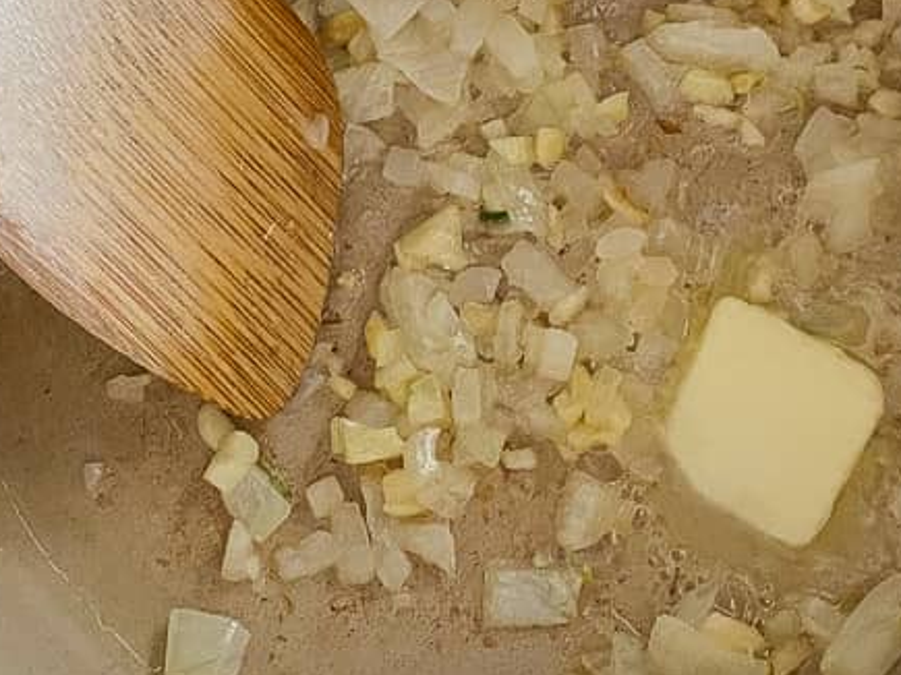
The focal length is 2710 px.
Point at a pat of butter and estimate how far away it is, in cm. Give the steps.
Location: (769, 421)
Edge pixels: (734, 299), (806, 543)
Size in the image = √((806 − 734)² + (543 − 299)²) = 254 px
Real size ≈ 3.7 cm
Depth = focal length × real size / size in the image = 2710 × 3.7 / 254 = 39.5 cm
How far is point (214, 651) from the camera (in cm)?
39.2
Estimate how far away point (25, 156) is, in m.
0.373
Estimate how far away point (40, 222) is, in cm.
37.5
